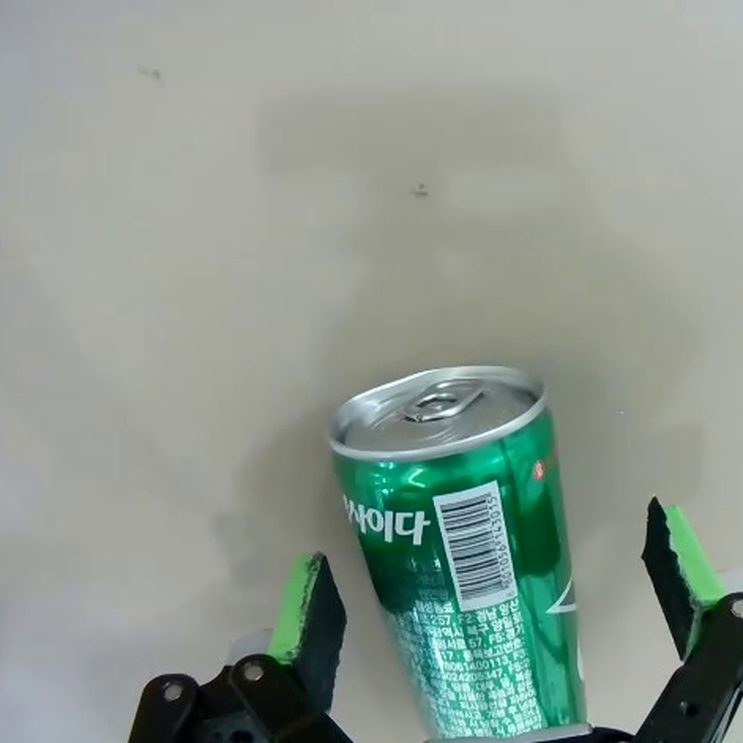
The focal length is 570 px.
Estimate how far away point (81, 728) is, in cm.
18.0
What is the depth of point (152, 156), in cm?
12.8
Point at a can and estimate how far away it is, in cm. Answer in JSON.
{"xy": [444, 450], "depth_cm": 11.2}
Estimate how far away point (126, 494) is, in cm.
15.4
